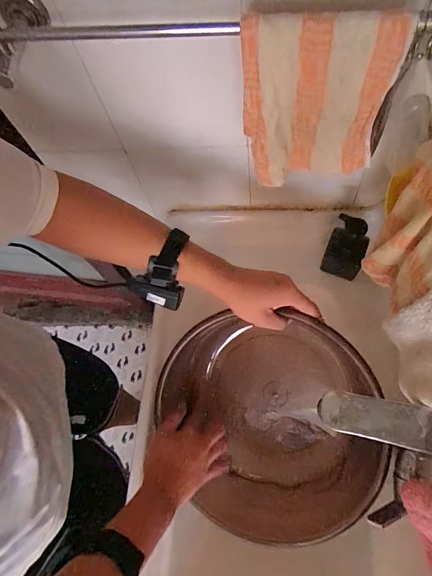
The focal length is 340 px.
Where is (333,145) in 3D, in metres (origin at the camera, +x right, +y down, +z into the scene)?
(0.151, -0.183, 0.413)

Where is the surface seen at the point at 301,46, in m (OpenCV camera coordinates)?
(0.084, -0.239, 0.312)

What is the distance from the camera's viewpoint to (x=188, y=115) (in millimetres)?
476

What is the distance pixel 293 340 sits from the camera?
1.908ft

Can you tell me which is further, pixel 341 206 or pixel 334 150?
pixel 341 206

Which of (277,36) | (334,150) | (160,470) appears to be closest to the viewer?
(277,36)

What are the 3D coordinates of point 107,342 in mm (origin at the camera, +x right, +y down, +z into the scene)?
(-402, 194, 1372)

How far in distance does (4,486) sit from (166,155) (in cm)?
50.0

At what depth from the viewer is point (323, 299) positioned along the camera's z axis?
62.5 centimetres

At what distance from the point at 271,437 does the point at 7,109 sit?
0.641m

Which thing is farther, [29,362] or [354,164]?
[29,362]

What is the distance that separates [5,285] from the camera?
4.337 feet

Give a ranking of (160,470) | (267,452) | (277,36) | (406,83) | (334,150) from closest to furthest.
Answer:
1. (277,36)
2. (406,83)
3. (334,150)
4. (160,470)
5. (267,452)

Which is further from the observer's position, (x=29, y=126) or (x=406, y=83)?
(x=29, y=126)

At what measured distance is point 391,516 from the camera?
1.307 feet

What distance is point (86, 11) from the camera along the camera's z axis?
1.188 feet

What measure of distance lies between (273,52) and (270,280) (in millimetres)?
262

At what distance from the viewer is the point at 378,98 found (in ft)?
1.105

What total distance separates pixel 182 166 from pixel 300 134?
0.241m

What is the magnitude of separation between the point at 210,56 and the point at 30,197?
242 mm

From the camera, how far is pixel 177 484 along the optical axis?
0.498 meters

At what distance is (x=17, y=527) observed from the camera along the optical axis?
479 millimetres

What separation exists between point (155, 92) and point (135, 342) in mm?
1047
